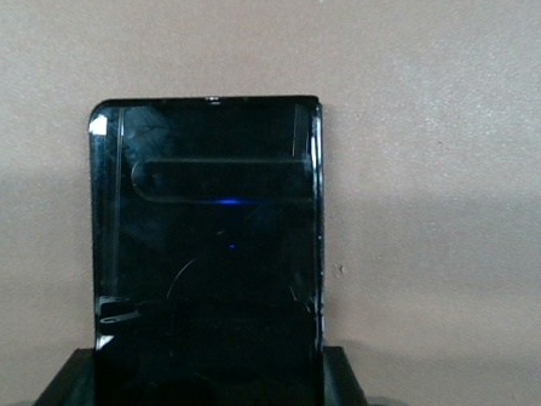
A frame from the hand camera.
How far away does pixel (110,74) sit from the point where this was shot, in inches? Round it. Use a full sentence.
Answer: Along the camera's viewing axis, pixel (110,74) is 6 in out.
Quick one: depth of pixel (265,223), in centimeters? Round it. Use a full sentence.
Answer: Seen from the camera, pixel (265,223) lies at a depth of 14 cm.
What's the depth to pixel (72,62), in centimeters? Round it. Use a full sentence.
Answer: Pixel (72,62) has a depth from the camera of 15 cm.
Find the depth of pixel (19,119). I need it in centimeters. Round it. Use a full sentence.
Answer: The depth of pixel (19,119) is 15 cm.
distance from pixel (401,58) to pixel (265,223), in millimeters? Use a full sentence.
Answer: Taking depth into account, pixel (401,58) and pixel (265,223) are 70 mm apart.
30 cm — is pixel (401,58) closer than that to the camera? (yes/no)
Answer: Yes.
